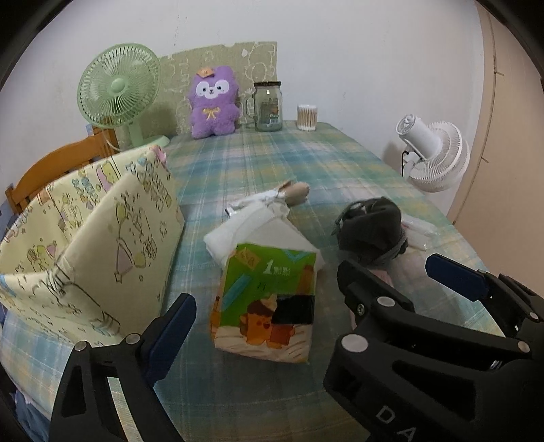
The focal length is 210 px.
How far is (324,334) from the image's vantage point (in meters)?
0.133

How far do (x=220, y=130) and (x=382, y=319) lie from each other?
56.2 centimetres

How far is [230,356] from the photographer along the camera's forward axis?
122 mm

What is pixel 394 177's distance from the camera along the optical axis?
1.018 ft

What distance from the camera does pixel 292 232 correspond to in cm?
17.8

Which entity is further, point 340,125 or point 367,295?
point 340,125

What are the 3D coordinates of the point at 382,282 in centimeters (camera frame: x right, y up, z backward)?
(4.7, -1.9, -8.1)

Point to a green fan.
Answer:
(119, 91)

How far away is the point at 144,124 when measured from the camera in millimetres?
512

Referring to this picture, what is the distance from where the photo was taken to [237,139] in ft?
1.509

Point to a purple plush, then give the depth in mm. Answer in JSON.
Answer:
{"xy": [213, 101], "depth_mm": 443}

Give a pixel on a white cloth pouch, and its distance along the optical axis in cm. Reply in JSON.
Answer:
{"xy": [261, 231], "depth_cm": 17.5}

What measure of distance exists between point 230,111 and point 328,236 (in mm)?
463

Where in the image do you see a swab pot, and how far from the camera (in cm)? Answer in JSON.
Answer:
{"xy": [306, 117], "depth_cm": 49.3}

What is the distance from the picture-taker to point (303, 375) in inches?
4.38

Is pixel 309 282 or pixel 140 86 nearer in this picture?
pixel 309 282

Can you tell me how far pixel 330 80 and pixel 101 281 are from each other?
0.738 m

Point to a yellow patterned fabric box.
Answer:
(85, 238)

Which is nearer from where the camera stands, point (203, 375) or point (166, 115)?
point (203, 375)

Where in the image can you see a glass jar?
(268, 105)

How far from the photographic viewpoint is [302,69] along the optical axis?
485mm

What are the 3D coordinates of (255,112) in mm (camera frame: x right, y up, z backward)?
(-50, 331, -479)

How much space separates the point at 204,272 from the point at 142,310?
0.230 ft
